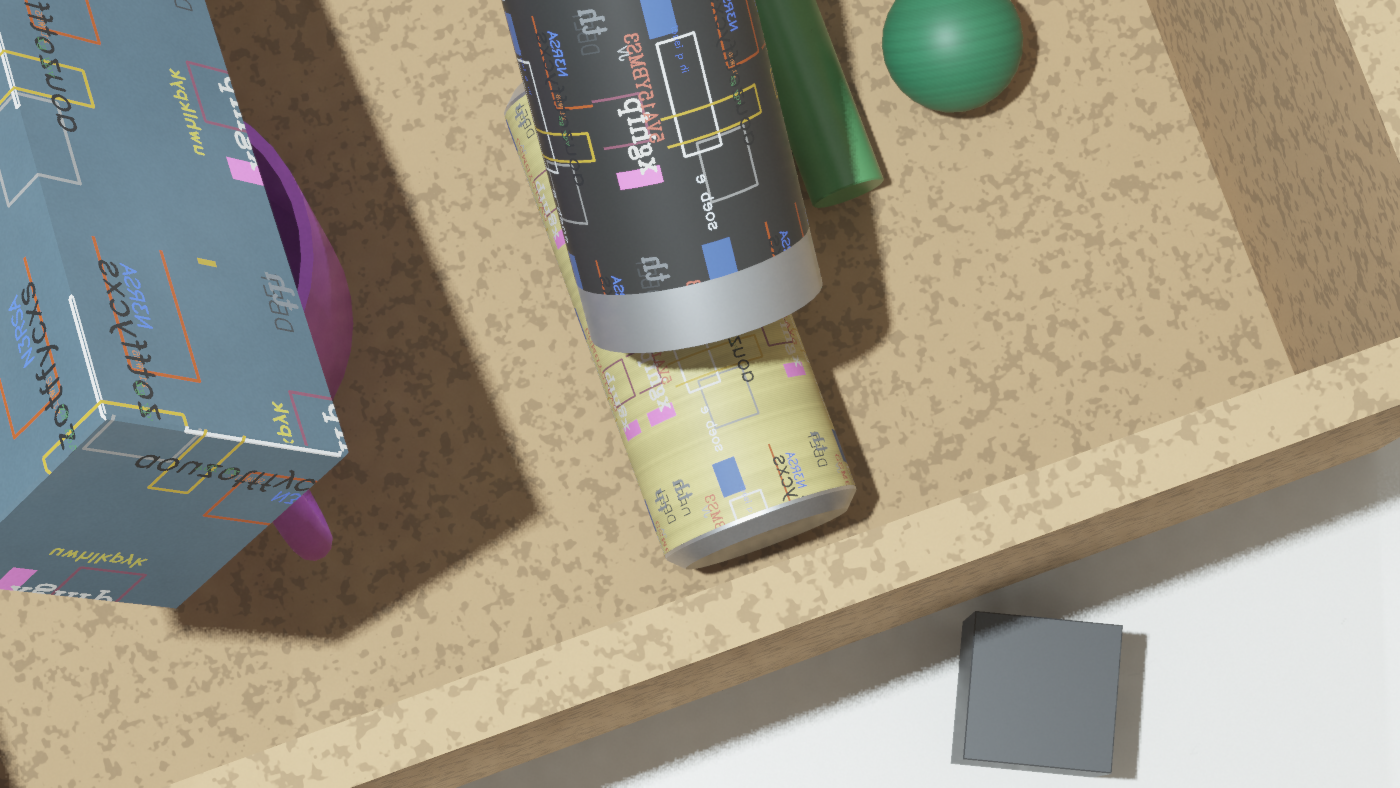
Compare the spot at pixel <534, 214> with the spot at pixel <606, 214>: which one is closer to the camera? The spot at pixel <606, 214>, by the look of it.
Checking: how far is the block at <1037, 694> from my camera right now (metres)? I'd say 0.824 metres.
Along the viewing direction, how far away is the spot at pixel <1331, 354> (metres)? The depth is 0.826 metres.
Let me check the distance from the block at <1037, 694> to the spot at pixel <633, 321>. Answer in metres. My estimate is 0.150 metres.
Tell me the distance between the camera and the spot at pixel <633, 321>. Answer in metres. The depth is 0.769 metres.
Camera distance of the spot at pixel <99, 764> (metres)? Estimated at 0.855 metres.
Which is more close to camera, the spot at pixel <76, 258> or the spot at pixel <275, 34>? The spot at pixel <76, 258> is the nearer one.
